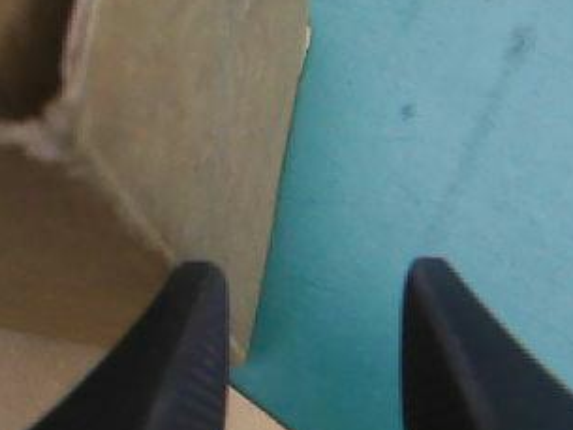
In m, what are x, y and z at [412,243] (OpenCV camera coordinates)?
(0.035, 0.008, 0.259)

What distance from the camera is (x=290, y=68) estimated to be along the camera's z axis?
0.222m

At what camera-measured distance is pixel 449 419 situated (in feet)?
0.309

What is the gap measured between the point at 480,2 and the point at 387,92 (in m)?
0.038

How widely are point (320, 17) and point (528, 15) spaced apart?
0.060 metres

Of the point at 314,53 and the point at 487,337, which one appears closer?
the point at 487,337

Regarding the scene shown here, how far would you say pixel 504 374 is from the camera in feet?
0.303

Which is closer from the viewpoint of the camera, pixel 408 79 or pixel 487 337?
pixel 487 337

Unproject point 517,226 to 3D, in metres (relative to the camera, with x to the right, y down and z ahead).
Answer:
(0.063, 0.003, 0.258)

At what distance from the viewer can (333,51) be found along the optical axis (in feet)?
0.870

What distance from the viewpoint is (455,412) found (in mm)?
91

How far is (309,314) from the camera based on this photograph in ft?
0.847

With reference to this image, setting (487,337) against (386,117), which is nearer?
(487,337)

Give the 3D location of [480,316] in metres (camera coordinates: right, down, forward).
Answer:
(0.021, 0.011, 0.104)

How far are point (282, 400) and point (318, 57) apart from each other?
9.5cm

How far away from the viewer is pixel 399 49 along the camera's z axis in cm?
26.4

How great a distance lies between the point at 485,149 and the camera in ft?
0.854

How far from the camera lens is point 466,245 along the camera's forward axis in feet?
0.846

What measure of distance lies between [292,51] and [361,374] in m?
0.091

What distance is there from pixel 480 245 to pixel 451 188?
17mm

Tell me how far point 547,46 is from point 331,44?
0.062m
